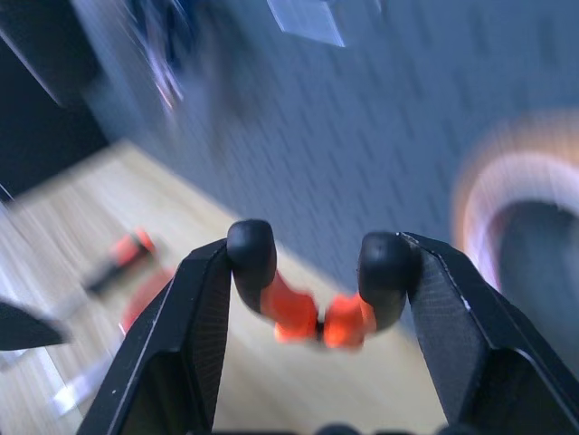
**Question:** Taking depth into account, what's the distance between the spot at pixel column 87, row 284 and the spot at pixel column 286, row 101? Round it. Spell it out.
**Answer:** thirty-one centimetres

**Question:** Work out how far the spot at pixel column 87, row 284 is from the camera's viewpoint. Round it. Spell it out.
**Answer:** forty centimetres

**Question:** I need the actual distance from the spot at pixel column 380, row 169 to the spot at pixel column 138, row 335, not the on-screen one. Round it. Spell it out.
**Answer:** twenty centimetres

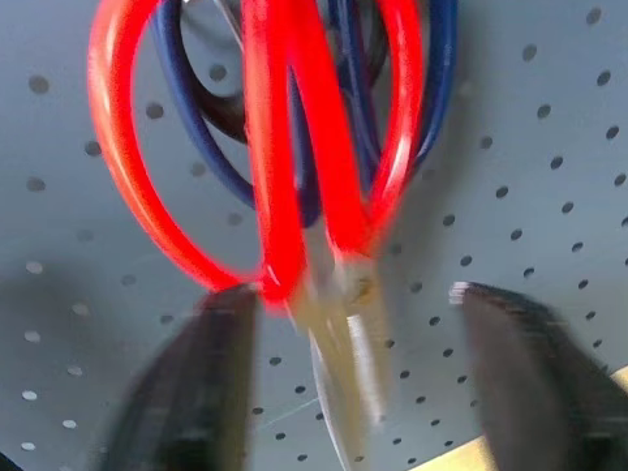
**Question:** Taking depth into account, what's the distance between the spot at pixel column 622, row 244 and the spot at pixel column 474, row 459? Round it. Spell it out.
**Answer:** fourteen centimetres

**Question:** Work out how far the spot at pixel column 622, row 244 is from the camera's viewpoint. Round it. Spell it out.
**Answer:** twenty-six centimetres

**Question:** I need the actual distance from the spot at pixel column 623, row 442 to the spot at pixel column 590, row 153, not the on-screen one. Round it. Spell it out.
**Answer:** nineteen centimetres

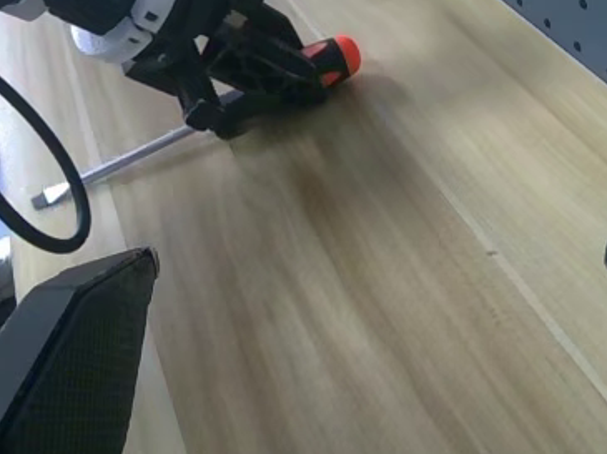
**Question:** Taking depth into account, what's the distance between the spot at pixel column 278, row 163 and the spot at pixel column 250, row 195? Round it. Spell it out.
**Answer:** two centimetres

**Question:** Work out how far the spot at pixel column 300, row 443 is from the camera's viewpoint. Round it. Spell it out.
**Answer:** twenty-three centimetres

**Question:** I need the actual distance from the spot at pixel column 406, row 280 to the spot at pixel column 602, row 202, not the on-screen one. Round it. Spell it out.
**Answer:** nine centimetres

